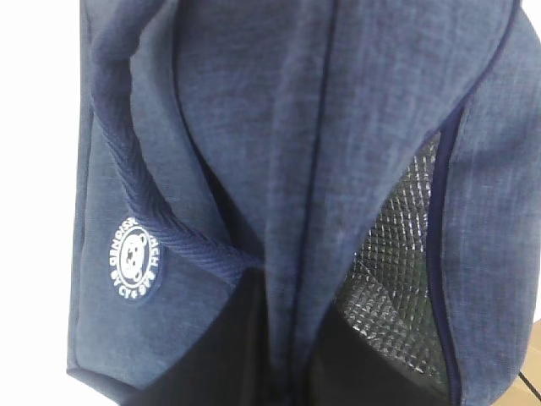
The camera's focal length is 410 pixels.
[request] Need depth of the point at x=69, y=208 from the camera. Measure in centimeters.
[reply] I'd say 29.6 centimeters.
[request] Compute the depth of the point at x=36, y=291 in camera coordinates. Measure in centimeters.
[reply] 29.3 centimeters from the camera.
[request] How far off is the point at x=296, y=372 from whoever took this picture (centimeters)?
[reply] Roughly 8.4 centimeters from the viewpoint.
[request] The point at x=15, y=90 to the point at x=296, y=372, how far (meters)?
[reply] Roughly 0.284 meters.
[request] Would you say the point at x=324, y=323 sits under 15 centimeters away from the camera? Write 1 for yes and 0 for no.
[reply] 1
